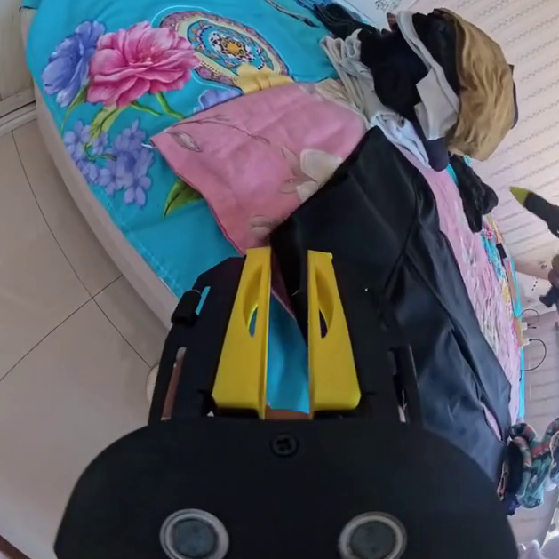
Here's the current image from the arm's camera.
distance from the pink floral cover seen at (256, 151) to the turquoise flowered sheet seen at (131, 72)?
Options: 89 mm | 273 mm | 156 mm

156 mm

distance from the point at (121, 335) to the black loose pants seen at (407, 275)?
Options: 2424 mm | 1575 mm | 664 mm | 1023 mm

664 mm

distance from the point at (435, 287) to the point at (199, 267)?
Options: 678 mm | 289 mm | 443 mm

289 mm

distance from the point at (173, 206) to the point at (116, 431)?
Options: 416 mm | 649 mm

649 mm

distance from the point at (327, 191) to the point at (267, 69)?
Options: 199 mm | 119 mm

199 mm

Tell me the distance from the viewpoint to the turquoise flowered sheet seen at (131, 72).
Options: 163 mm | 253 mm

163 mm

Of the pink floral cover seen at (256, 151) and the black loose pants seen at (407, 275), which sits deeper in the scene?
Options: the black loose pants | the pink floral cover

the black loose pants

